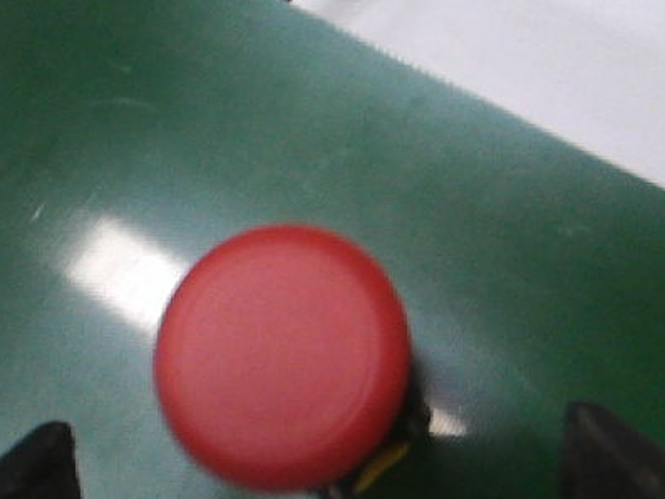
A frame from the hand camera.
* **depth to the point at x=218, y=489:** 19 cm
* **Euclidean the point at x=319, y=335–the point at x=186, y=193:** 9 cm
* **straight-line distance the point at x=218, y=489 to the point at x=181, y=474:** 1 cm
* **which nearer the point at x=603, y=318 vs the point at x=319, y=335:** the point at x=319, y=335
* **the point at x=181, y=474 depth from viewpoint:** 19 cm
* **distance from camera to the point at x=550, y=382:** 18 cm
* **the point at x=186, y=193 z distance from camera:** 20 cm
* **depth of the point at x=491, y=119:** 20 cm
